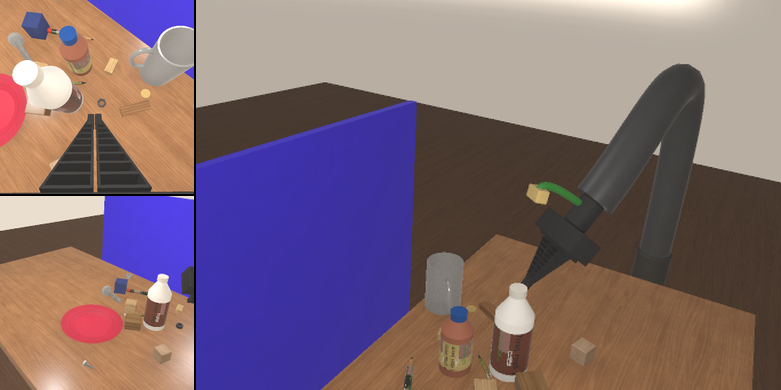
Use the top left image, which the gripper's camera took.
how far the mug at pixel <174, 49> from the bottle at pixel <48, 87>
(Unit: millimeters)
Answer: 261 mm
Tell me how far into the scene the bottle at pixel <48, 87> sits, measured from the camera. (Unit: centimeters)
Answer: 15.2 cm
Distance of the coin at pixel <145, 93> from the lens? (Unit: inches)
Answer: 11.3 in
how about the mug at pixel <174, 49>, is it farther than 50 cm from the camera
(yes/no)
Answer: no
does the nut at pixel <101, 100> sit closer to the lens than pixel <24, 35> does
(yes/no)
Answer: yes
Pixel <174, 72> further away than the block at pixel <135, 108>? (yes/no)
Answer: no
